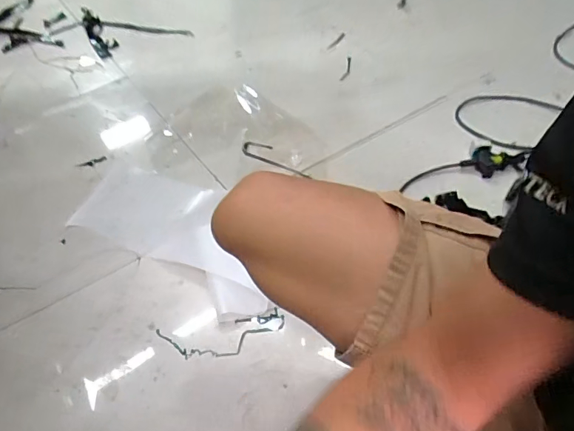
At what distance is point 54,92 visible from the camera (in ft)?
3.981

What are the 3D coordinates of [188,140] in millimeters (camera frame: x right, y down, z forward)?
(-243, -182, 1057)

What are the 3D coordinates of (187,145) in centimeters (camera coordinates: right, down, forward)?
(-24.4, -16.9, 105.2)

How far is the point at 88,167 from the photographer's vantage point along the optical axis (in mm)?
995

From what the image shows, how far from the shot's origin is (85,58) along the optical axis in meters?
1.290

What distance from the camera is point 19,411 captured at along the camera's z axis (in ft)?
2.043

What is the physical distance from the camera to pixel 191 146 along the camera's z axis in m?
1.048

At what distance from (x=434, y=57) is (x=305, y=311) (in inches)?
53.16

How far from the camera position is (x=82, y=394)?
642 mm

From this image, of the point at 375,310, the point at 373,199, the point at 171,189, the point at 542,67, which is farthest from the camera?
the point at 542,67

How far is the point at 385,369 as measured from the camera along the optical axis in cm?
28.0

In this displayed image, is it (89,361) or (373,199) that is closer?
(373,199)

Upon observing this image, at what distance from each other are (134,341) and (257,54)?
3.163 feet

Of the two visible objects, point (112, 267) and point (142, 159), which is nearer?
point (112, 267)

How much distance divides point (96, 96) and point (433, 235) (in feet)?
3.685

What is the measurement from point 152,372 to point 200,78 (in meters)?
0.979

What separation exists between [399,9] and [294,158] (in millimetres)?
810

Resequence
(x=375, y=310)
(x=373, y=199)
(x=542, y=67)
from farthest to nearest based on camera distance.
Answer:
1. (x=542, y=67)
2. (x=373, y=199)
3. (x=375, y=310)

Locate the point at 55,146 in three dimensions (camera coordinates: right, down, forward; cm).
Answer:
(-59.5, -17.8, 107.9)

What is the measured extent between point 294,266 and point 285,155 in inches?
24.77

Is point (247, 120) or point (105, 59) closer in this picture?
point (247, 120)

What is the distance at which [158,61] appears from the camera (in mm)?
1357

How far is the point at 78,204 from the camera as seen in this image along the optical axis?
914 mm
